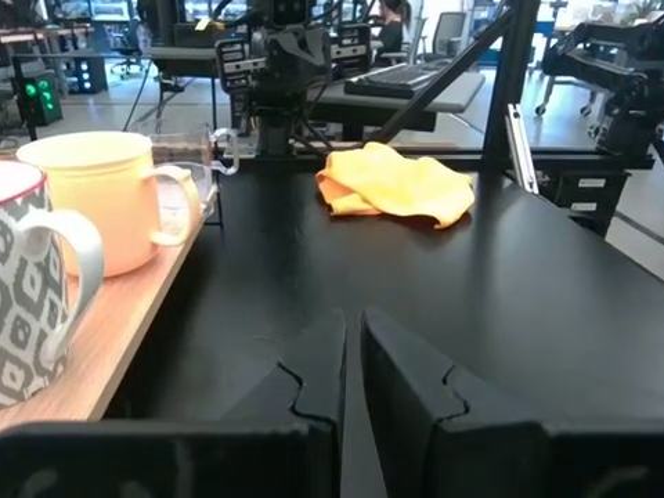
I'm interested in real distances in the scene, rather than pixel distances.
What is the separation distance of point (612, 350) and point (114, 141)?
0.394m

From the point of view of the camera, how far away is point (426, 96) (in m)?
0.738

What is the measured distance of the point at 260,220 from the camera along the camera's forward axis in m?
0.539

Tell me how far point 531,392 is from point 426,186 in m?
0.344

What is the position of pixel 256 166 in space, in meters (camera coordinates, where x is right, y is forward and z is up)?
(-0.124, 0.729, 0.134)

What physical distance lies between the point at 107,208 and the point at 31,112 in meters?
5.015

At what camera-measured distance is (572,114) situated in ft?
13.361

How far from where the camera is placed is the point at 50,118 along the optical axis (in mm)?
4391

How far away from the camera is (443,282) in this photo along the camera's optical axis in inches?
16.63

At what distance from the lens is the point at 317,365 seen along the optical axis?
0.081m

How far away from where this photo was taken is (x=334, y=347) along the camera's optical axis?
0.088 metres

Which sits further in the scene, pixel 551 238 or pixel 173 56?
pixel 173 56

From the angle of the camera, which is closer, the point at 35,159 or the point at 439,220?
the point at 35,159

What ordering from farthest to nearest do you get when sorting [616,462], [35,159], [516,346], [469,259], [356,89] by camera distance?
[356,89] → [469,259] → [516,346] → [35,159] → [616,462]

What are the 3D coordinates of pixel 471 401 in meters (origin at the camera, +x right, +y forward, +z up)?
(0.021, 0.069, -0.023)

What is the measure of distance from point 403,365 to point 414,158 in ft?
2.457

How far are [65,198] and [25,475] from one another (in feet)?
0.866

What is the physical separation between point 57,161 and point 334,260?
26.1cm

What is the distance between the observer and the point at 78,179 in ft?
0.851

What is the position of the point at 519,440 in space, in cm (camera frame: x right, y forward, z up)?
(1.8, 4.4, -1.9)

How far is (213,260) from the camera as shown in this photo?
44.2 centimetres

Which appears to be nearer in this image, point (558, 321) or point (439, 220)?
point (558, 321)

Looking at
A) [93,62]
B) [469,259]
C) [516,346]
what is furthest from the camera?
[93,62]
